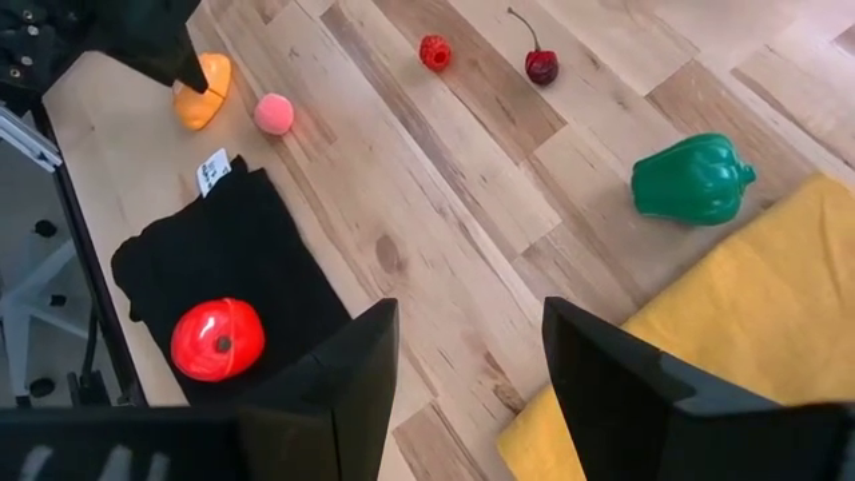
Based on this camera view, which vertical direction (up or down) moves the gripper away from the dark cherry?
Down
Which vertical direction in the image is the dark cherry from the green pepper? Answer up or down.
Up
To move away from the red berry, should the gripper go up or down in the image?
Down
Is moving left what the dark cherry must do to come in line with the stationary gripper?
Yep
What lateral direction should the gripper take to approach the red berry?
Left
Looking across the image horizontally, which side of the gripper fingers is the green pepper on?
Right
